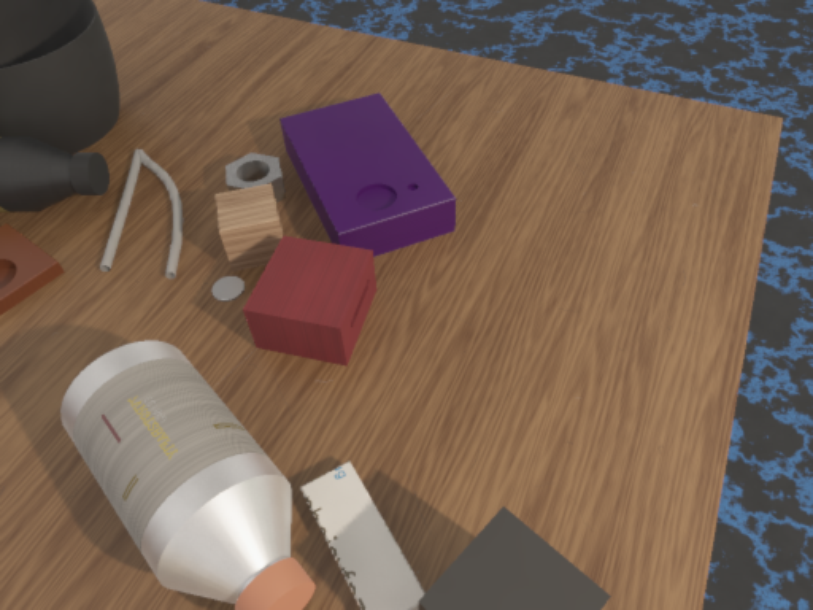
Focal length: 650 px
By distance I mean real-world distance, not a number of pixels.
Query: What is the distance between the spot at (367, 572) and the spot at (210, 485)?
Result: 8.4 centimeters
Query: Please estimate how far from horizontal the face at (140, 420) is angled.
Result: 5°
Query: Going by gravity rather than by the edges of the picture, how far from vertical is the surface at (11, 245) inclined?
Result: 90°
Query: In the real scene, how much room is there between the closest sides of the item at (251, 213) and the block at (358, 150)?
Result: 2.7 centimeters
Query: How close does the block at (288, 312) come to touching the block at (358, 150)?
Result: 1.5 centimeters
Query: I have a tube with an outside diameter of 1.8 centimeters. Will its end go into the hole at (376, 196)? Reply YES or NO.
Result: YES
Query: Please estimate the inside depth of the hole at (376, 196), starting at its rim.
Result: 0.4 centimeters
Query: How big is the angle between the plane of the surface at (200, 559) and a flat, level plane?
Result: 49°
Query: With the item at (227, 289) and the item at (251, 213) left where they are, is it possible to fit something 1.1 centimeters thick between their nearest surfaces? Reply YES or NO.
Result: NO
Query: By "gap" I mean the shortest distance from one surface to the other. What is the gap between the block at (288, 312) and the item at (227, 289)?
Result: 2.6 centimeters
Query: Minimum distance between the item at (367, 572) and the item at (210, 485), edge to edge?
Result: 1.1 centimeters
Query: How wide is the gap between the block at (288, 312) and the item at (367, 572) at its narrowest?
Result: 6.6 centimeters
